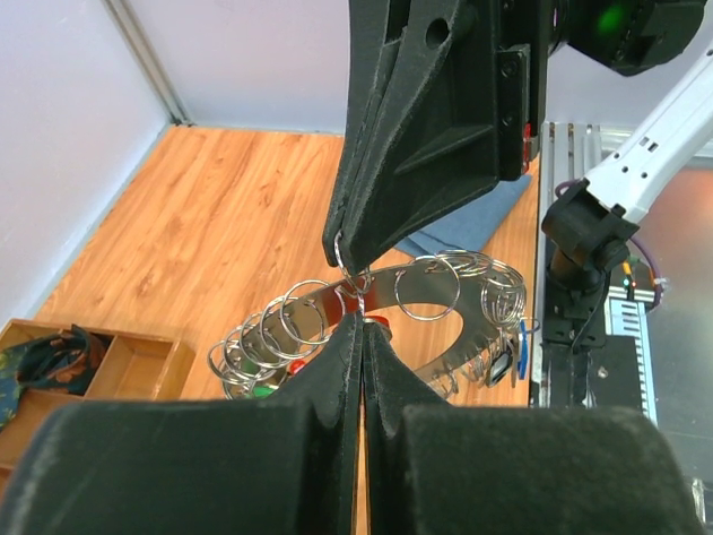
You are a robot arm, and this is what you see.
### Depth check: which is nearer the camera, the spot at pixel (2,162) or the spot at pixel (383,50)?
The spot at pixel (383,50).

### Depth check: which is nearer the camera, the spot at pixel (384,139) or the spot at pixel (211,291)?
The spot at pixel (384,139).

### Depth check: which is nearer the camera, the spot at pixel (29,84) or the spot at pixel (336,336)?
The spot at pixel (336,336).

